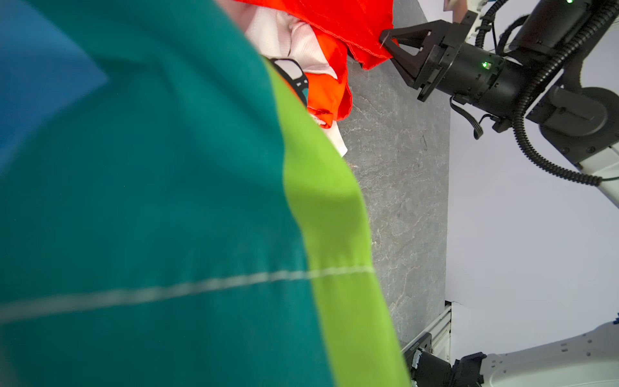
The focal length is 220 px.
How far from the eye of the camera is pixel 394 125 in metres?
0.403

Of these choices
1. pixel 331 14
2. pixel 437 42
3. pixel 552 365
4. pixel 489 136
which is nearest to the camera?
pixel 331 14

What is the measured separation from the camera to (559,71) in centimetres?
24.3

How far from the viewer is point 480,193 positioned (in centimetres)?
65.9

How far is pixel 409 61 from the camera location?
289 millimetres

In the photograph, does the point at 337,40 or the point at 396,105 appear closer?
the point at 337,40

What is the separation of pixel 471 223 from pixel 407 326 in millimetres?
401

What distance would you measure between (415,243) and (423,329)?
0.202 meters

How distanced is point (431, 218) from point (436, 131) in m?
0.222

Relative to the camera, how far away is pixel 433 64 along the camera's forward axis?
0.263m

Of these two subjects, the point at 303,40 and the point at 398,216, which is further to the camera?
the point at 398,216

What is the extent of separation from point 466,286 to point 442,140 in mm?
421

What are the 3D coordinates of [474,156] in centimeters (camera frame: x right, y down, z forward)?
(50.1, -9.9, 67.6)

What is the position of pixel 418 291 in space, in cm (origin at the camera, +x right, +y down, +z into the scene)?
(23.5, 21.0, 48.7)

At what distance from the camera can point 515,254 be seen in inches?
23.61

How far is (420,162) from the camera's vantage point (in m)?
0.500

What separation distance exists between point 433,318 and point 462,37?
580 mm

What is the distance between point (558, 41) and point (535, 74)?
1.22 inches

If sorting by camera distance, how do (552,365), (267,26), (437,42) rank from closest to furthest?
(267,26), (437,42), (552,365)

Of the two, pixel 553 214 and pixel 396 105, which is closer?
pixel 396 105

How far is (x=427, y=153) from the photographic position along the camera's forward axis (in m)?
0.538

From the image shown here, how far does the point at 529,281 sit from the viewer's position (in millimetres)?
578

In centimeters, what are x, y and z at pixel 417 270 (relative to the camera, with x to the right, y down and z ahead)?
(23.2, 16.6, 48.3)
